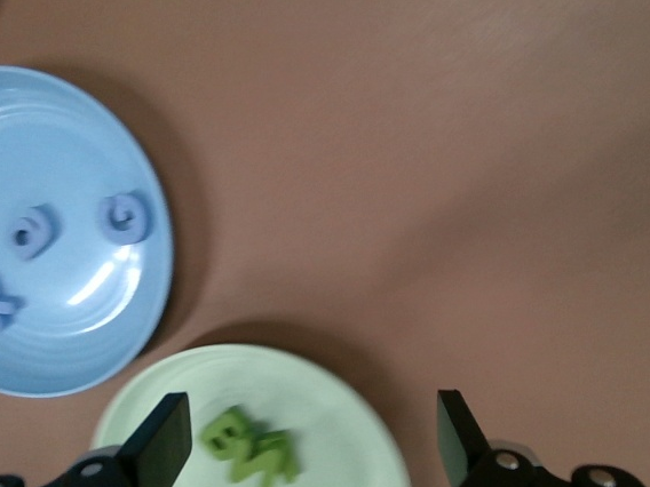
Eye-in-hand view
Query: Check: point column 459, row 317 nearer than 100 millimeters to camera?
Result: Nope.
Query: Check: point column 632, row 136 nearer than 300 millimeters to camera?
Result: Yep.
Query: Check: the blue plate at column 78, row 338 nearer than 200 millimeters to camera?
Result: Nope.
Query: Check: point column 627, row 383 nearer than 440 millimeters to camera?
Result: Yep.
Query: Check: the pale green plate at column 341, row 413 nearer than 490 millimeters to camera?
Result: Yep.
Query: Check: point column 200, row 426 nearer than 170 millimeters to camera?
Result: Nope.
